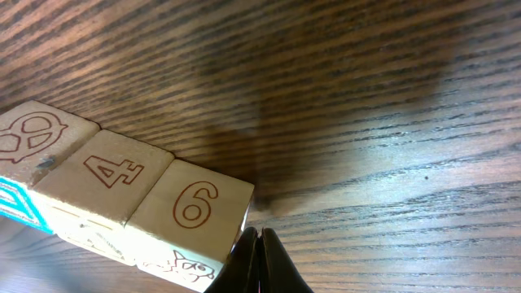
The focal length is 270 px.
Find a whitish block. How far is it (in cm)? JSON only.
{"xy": [89, 194], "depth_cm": 7.8}
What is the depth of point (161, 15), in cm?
6.4
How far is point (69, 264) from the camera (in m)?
0.223
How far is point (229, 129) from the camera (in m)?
0.081
